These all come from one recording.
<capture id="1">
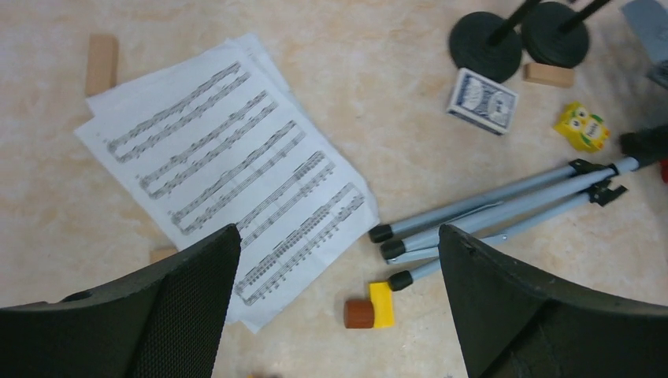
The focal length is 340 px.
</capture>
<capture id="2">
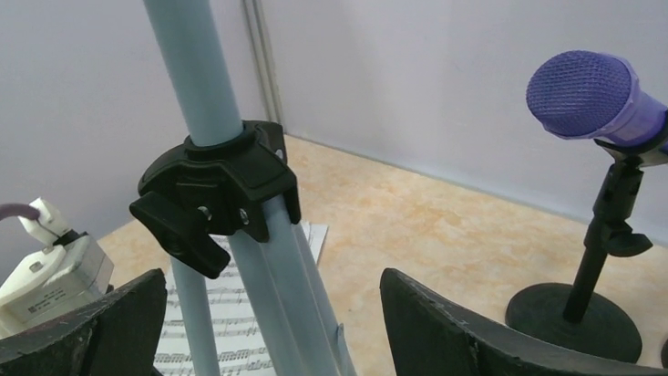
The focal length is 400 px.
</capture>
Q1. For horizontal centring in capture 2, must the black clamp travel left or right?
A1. right

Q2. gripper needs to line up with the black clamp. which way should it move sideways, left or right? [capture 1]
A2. right

